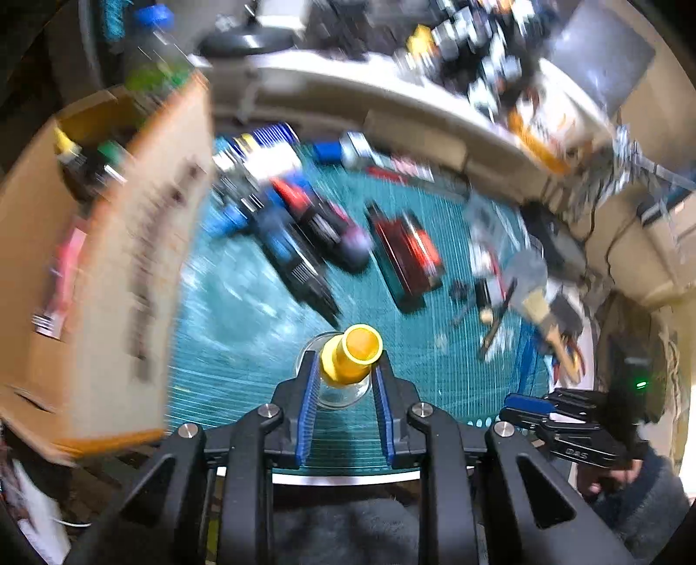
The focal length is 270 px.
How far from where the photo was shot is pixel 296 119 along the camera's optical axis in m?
0.377

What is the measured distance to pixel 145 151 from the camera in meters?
0.133

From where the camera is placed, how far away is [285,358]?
10.02 inches

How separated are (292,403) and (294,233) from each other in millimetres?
211

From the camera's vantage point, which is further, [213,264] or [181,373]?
[213,264]

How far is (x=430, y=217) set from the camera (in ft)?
1.247

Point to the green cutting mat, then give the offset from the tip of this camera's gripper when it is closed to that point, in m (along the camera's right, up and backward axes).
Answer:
[244, 339], offset (-0.102, -0.013, -0.120)

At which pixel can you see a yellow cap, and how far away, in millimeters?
(351,353), 104 millimeters

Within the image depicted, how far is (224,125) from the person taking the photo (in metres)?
0.354

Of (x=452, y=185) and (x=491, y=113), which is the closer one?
(x=491, y=113)

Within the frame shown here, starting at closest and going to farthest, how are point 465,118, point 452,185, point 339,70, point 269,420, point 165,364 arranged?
point 269,420
point 165,364
point 339,70
point 465,118
point 452,185

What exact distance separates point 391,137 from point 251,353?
395mm

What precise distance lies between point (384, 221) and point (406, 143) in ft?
0.684

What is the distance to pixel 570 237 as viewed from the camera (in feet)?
1.388

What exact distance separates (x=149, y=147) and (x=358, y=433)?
313 mm

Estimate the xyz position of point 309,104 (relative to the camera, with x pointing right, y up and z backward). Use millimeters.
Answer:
(-62, 307, -363)

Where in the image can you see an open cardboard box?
(109, 283)

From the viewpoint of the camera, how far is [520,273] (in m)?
0.372

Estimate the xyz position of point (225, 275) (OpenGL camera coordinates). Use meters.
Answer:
(-0.132, 0.017, -0.269)

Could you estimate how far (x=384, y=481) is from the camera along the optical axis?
22.8cm
